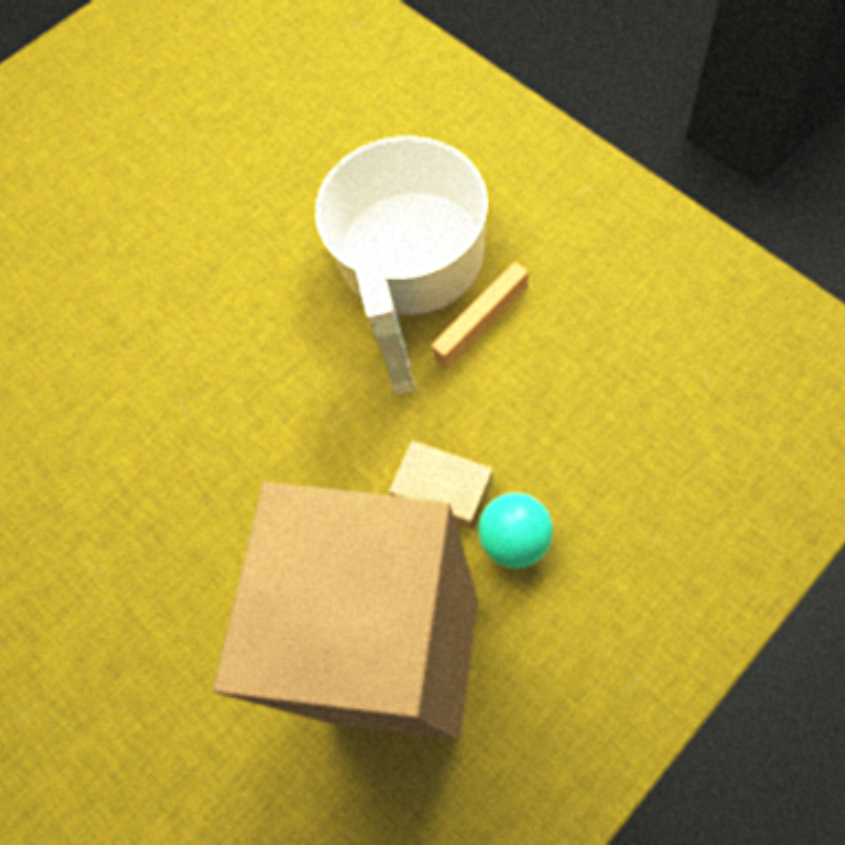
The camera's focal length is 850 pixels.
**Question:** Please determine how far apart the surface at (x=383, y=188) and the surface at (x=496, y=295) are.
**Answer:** 16.3cm.

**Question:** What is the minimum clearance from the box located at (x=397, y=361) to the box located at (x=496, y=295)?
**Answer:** 2.2cm.

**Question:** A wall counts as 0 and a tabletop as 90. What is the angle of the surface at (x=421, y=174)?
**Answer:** 5 degrees.

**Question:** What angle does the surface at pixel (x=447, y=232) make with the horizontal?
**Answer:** 0 degrees.

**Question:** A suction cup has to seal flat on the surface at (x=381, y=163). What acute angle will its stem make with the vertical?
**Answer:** 85 degrees.

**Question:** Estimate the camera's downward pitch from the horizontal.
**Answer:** 66 degrees.

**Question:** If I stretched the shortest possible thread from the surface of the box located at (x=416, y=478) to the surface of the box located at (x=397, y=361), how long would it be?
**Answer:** 5.5cm.

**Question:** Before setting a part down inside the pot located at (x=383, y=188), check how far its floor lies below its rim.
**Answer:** 6.8cm.

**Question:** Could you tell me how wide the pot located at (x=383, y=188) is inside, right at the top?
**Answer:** 14.0cm.

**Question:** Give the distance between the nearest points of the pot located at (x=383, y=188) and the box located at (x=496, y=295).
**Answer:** 2.3cm.

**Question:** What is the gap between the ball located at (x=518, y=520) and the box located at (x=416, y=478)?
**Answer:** 0.7cm.

